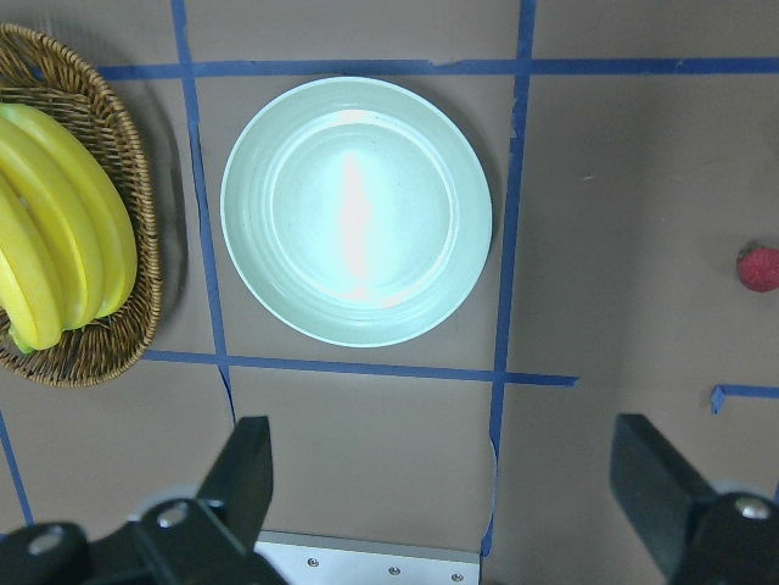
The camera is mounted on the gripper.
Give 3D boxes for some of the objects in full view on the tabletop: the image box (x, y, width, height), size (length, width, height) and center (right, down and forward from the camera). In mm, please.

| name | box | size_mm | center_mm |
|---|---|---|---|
| light green plate | [220, 77, 272, 270] | [190, 190, 24] | [-24, -54, 420] |

